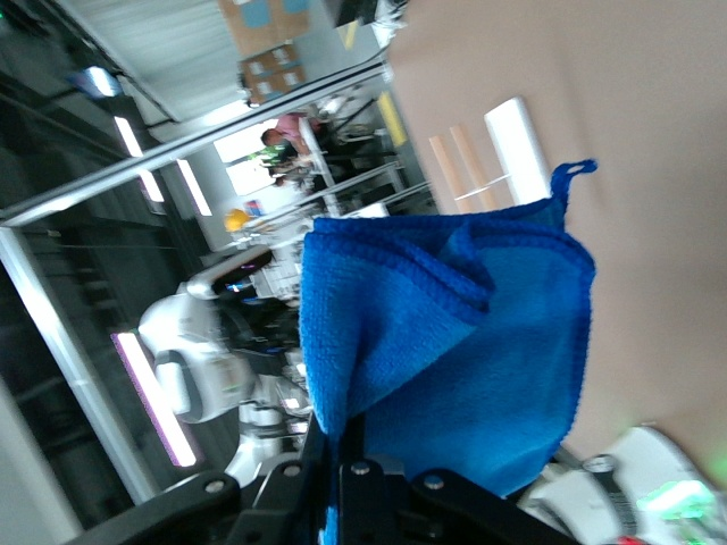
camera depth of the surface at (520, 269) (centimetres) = 16.2
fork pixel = Not in view
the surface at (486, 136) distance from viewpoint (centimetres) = 90.8
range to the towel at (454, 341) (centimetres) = 15.3
